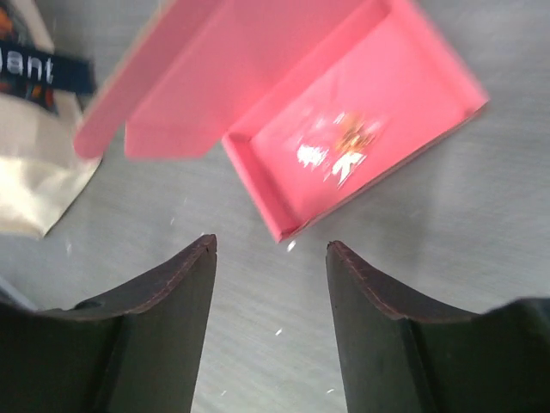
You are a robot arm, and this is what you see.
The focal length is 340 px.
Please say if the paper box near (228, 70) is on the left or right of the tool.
left
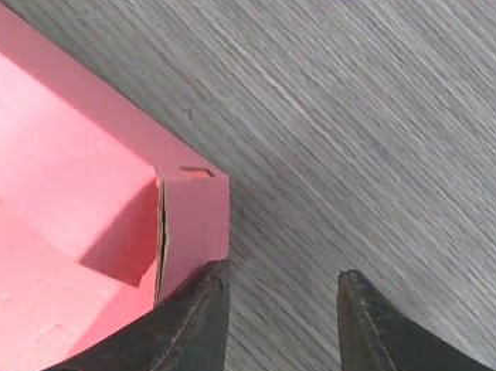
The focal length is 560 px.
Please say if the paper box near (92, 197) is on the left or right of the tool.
left
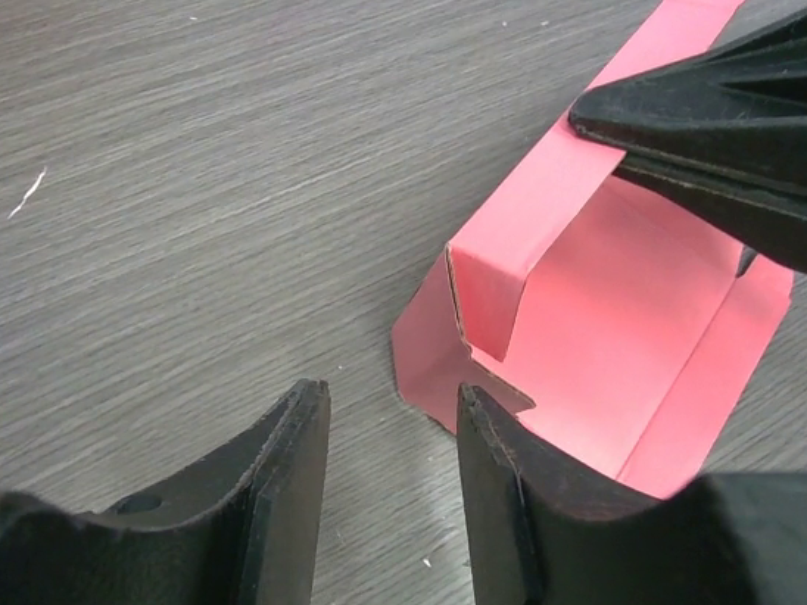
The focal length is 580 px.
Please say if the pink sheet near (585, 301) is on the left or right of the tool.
right
